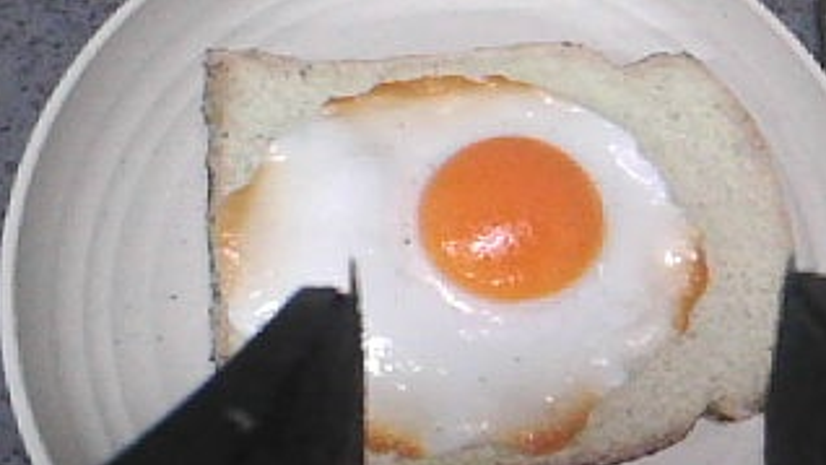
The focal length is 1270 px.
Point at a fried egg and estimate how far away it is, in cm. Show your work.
Location: (523, 253)
Endpoints: (306, 121), (611, 388)
Apparent span = sqrt((611 - 306)**2 + (388 - 121)**2) = 405 px
Actual span ~ 8.9 cm
Depth = focal length * actual span / apparent span = 1270 * 8.9 / 405 = 27.9 cm
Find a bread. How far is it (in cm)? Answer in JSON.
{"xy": [684, 120], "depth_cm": 31.1}
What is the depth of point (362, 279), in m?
0.27
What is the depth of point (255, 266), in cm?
26.7
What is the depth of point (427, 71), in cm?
30.5
